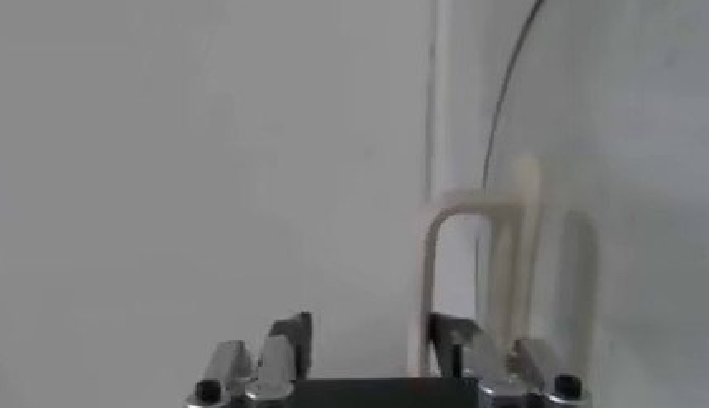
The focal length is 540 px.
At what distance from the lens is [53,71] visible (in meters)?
0.56

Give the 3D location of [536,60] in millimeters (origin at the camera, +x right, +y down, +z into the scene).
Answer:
(93, -74, 281)

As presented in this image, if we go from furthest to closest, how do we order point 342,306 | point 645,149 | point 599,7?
point 342,306, point 599,7, point 645,149

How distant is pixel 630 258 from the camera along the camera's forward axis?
7.78 inches

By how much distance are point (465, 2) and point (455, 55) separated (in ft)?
0.17

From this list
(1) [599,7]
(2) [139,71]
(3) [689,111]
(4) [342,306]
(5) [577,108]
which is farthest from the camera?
(4) [342,306]

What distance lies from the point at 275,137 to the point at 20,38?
282 mm

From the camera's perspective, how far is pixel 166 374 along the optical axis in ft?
2.07

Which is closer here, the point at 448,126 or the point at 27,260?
the point at 448,126

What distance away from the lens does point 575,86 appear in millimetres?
235

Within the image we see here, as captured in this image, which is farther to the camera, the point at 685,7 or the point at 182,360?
the point at 182,360

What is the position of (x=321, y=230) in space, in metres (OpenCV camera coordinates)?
(-0.037, 0.029, 0.603)

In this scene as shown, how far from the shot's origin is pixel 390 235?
60.5 centimetres

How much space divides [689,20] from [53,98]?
58.5cm

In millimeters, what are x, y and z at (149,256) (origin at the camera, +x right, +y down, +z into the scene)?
(-231, 59, 605)

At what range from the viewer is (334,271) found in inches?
24.11

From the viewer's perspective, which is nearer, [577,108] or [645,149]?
[645,149]

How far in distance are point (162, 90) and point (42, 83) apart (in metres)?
0.13

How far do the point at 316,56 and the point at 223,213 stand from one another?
198 mm

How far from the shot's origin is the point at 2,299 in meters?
0.61

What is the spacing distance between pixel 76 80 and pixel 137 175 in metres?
0.12

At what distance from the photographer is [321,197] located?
1.956 ft

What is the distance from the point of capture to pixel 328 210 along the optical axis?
599 mm
